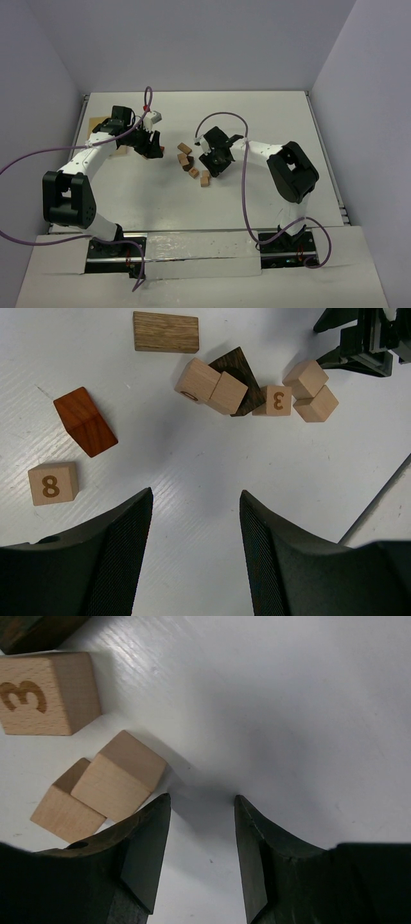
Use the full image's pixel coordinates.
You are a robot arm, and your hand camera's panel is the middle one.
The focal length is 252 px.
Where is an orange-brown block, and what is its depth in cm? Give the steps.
Pixel: (84, 430)
Endpoints: (66, 394), (102, 451)
Apparent size = sqrt((102 - 66)^2 + (451 - 394)^2) = 67 px
True size ≈ 5.8 cm
Distance = focal length * true size / apparent size = 252 * 5.8 / 67 = 21.8 cm
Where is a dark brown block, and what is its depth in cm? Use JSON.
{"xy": [239, 367], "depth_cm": 23.9}
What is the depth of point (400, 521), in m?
0.39
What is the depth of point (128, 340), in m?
0.23
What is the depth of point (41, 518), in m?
0.23
